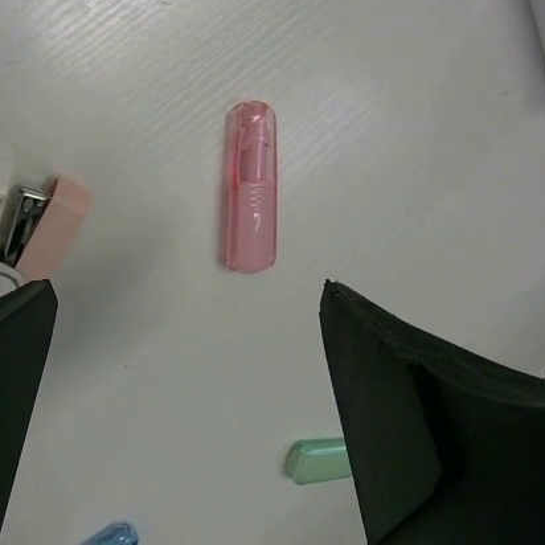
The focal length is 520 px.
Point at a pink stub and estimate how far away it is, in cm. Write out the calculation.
Position in the image: (249, 248)
Edge pixels: (249, 273), (254, 102)
Size in the image = √((254 − 249)² + (273 − 102)²) = 171 px
Actual size ≈ 8.4 cm
Depth = focal length × actual size / size in the image = 520 × 8.4 / 171 = 25.5 cm
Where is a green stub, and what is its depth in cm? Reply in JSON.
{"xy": [314, 459], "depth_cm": 32.4}
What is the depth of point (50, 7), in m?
0.208
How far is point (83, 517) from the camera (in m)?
0.289
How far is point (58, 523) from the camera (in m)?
0.284
